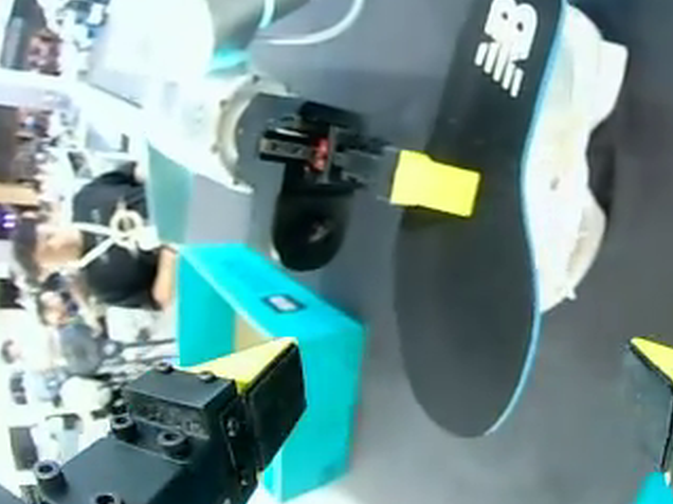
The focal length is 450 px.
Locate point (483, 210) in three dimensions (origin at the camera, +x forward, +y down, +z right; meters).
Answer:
(0.211, -0.020, 0.072)

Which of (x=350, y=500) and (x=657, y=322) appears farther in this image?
(x=350, y=500)

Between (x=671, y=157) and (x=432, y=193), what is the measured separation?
26.5cm

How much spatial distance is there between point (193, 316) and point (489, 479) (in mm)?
605

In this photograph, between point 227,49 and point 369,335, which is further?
point 369,335

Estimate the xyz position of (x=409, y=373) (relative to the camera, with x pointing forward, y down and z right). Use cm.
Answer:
(25.5, 7.2, 4.0)

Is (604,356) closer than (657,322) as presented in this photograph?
No

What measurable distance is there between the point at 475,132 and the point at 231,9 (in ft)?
0.81

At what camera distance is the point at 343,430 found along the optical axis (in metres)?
0.67

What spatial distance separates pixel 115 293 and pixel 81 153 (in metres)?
2.67

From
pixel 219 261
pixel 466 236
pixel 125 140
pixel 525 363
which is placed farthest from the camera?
pixel 125 140

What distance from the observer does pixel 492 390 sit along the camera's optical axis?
212 millimetres

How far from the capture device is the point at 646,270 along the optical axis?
33.8 cm

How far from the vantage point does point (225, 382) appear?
0.09 metres

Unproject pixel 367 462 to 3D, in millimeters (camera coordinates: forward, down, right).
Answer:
(657, 333, 28)

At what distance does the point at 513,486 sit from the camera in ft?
1.52

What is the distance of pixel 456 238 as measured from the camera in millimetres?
224

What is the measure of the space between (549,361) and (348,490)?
463mm

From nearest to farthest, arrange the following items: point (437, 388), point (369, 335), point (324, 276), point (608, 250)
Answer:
point (437, 388) < point (608, 250) < point (369, 335) < point (324, 276)

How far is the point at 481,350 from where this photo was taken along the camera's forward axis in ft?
0.71

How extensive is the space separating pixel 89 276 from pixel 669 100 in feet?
6.37

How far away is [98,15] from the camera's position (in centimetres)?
384.2

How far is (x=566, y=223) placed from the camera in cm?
33.0
